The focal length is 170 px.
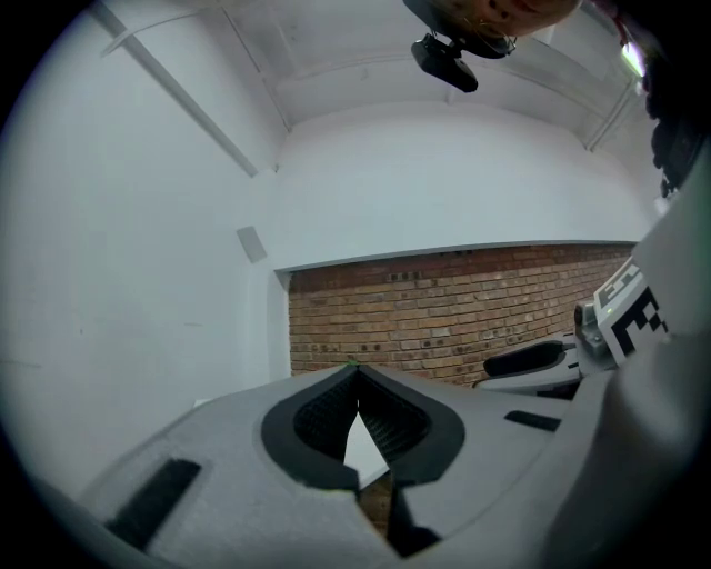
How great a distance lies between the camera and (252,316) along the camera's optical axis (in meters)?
0.93

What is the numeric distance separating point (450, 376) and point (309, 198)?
4.799 ft

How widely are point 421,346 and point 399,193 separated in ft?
3.06

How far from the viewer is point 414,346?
2.965 feet

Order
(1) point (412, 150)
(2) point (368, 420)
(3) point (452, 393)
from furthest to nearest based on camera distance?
(1) point (412, 150)
(2) point (368, 420)
(3) point (452, 393)

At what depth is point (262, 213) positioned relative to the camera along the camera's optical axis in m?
0.97

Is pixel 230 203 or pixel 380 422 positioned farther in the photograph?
pixel 230 203

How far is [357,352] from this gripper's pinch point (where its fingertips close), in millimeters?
928

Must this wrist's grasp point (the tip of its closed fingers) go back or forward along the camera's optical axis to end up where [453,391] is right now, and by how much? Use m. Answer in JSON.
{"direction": "back", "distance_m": 0.047}

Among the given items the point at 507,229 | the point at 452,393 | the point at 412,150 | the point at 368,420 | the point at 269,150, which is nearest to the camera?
the point at 452,393

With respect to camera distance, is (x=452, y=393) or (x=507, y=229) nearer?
(x=452, y=393)

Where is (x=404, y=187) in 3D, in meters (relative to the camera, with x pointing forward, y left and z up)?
(0.965, -0.317, 0.610)

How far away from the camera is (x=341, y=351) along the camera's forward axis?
97.9 cm

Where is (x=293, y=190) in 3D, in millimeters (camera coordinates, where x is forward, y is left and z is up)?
(1139, 468, 699)

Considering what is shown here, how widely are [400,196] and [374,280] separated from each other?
557mm

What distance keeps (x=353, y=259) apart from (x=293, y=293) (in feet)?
1.65

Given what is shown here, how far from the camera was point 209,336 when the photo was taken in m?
0.65

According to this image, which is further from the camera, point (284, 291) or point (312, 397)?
point (284, 291)

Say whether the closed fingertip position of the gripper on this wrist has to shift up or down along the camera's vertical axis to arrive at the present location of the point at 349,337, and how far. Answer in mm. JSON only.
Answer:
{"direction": "down", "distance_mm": 282}

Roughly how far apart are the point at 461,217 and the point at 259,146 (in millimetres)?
1551

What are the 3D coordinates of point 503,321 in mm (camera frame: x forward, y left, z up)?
(816, -910, -242)

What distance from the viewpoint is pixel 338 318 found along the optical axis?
1.03 meters

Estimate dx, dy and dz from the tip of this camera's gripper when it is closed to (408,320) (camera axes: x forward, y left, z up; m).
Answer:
(0.835, -0.302, -0.171)

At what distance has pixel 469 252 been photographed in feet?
3.12

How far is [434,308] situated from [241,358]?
1.17m

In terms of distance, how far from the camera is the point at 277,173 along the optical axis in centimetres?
123.0

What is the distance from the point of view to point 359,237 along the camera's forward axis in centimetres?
95.3
